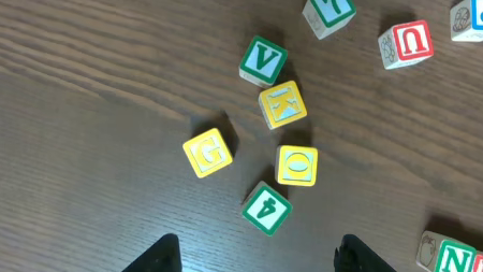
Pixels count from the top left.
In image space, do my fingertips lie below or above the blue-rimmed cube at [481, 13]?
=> In the 2D image, the fingertips are below the blue-rimmed cube at [481, 13].
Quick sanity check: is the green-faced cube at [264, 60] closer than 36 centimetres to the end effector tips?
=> yes
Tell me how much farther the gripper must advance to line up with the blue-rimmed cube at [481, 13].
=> Roughly 22.8 centimetres.
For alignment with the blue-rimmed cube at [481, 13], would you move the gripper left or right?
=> It's right for the blue-rimmed cube at [481, 13].
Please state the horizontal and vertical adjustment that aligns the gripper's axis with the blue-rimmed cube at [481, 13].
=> Go 18.6 centimetres right and 3.4 centimetres up.
